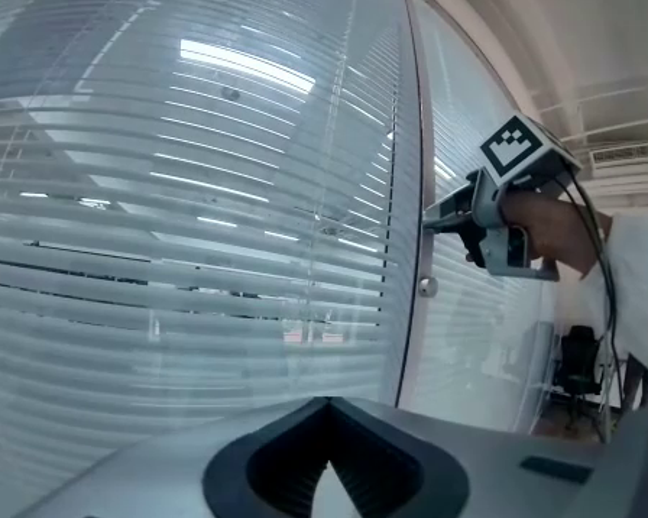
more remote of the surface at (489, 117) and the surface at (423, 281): the surface at (489, 117)
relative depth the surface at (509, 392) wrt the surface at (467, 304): 23 centimetres
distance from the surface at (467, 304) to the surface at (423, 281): 22 centimetres
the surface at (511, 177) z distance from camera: 16 centimetres
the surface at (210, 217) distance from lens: 20 centimetres
